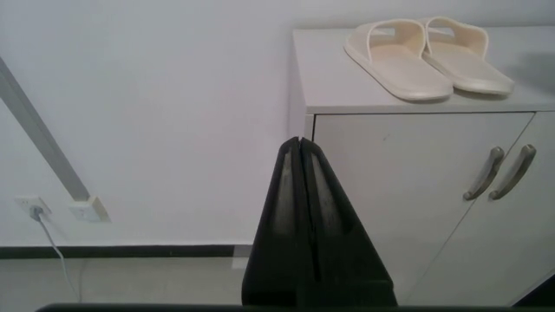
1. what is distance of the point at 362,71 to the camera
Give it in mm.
325 millimeters
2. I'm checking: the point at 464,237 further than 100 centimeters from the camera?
nope
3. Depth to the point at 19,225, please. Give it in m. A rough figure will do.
0.79 meters
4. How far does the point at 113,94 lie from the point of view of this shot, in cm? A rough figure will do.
54 centimeters
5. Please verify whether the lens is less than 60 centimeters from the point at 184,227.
nope
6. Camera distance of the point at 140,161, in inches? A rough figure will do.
26 inches
